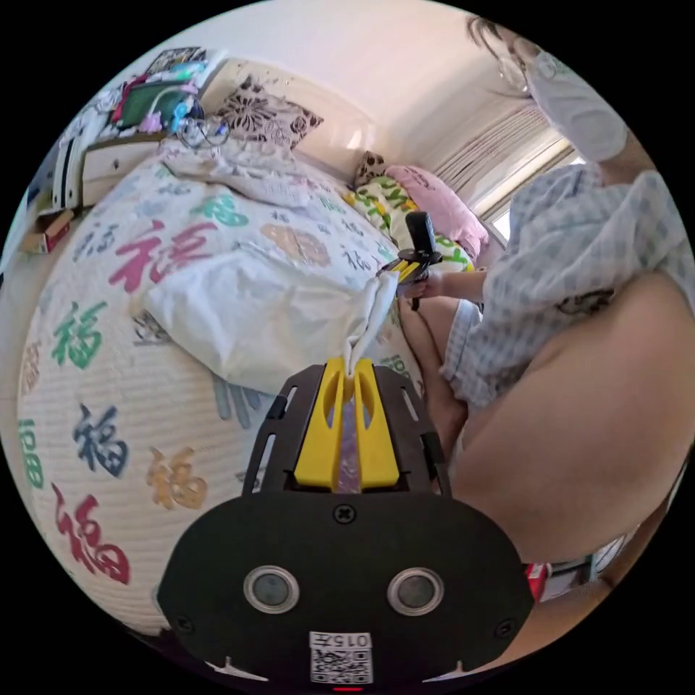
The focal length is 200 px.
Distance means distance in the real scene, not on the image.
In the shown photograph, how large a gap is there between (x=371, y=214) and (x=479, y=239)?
2.799 feet

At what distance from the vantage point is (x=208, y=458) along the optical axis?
181 millimetres

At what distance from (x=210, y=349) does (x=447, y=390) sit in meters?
0.53

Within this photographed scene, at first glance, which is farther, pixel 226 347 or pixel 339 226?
pixel 339 226

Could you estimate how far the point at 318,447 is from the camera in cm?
7.1

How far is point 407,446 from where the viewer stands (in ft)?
0.23

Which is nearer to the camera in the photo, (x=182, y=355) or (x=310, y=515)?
(x=310, y=515)

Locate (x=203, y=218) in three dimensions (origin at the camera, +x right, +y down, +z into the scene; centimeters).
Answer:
(-35.0, -32.1, 34.1)

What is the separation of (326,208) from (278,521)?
103.4 centimetres

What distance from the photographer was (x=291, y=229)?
1.751 feet

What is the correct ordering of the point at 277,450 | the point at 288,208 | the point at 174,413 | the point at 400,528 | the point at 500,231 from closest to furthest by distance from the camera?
the point at 400,528 < the point at 277,450 < the point at 174,413 < the point at 288,208 < the point at 500,231

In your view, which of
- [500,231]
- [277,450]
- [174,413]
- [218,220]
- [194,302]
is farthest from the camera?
[500,231]

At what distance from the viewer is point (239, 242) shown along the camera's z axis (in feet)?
1.25

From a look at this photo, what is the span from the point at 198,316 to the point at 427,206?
151.1cm

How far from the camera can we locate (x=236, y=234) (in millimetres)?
386

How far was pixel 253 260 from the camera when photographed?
1.176 feet

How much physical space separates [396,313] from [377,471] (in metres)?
0.58

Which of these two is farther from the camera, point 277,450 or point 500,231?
point 500,231

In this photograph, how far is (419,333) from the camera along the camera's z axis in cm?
55.8

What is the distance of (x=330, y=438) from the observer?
0.07 meters

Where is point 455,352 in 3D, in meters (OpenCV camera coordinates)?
(0.249, -0.005, 0.448)

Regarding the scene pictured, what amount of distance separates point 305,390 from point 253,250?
42.1cm

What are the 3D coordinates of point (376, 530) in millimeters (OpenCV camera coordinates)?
(7, 46, 41)
